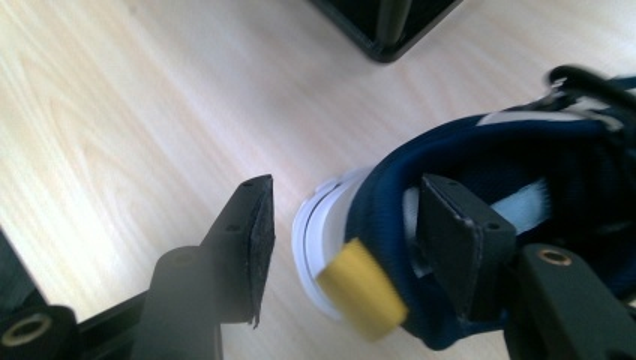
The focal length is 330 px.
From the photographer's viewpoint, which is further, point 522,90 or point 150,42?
point 150,42

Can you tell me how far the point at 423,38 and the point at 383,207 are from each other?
15.8cm

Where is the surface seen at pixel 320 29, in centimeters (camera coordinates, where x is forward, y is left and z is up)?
(21.0, -0.2, 9.7)

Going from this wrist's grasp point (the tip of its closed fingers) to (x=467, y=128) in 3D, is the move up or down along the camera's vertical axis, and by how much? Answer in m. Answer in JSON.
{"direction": "up", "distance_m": 0.021}

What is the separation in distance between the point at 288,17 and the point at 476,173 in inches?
6.41

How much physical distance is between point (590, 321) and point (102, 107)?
255 millimetres

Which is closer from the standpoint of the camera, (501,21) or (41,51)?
(501,21)

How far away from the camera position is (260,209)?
0.282 ft

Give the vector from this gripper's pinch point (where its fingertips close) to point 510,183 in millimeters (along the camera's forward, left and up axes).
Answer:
(8, -63, 5)

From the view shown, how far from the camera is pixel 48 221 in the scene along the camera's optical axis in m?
0.202

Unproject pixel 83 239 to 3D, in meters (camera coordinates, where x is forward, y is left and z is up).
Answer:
(0.198, 0.144, -0.037)

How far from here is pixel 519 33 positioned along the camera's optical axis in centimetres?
19.8

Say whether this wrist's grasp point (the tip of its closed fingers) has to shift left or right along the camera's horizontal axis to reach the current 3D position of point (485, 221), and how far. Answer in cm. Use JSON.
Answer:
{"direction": "right", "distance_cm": 2.9}

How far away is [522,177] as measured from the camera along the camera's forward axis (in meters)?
0.129

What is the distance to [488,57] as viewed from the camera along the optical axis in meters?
0.197

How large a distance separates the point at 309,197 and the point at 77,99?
0.555 feet

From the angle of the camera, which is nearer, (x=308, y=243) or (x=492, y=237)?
(x=492, y=237)

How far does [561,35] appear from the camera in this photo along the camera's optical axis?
0.644ft

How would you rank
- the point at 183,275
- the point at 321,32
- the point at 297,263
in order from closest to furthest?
the point at 183,275
the point at 297,263
the point at 321,32

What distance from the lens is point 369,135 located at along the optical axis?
0.195 m

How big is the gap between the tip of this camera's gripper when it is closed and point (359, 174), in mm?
81

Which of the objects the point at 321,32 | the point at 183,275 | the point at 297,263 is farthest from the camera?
the point at 321,32

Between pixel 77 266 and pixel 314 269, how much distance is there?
14.4 cm

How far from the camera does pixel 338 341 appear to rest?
17.7 cm

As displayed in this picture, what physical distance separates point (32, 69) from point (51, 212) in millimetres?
101

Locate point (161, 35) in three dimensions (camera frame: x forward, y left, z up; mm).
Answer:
(218, 105, 97)

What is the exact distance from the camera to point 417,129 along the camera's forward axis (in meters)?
0.193
